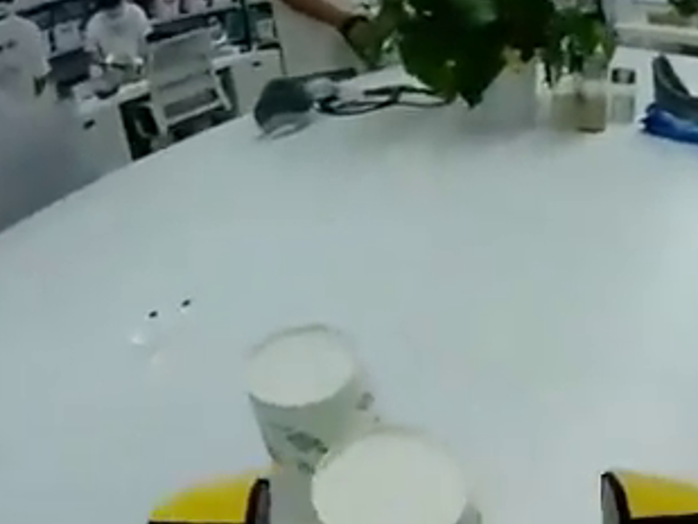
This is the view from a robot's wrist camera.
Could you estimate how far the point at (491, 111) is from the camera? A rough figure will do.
28 in
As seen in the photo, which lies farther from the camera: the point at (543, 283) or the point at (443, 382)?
the point at (543, 283)
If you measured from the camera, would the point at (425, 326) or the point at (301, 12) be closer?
the point at (425, 326)
